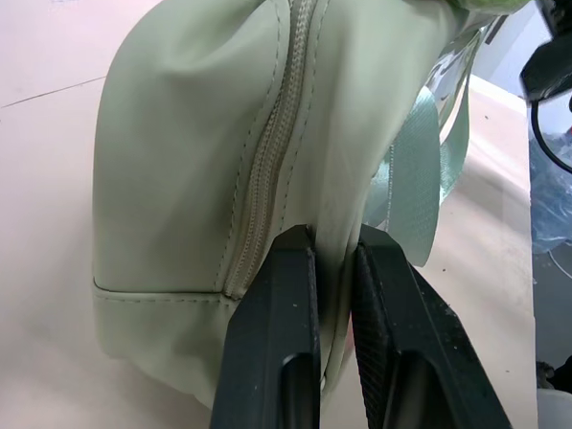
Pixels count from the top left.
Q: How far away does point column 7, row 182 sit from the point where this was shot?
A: about 0.197 m
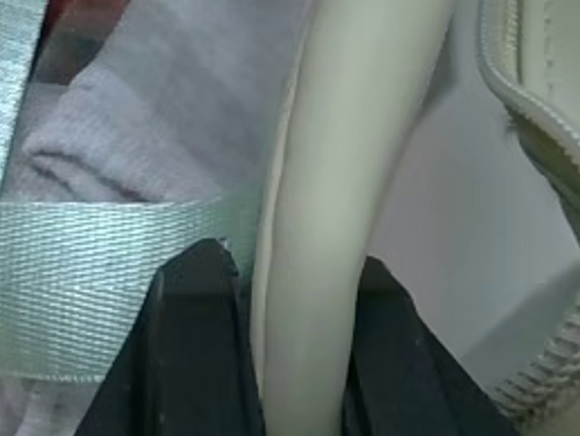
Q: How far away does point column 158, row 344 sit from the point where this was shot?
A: about 0.071 m
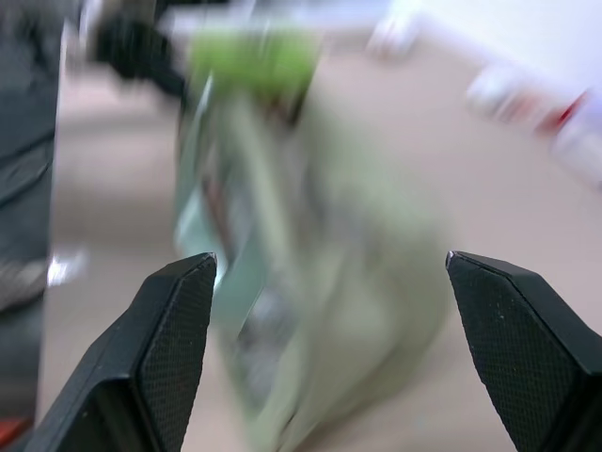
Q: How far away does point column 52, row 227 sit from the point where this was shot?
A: about 0.329 m
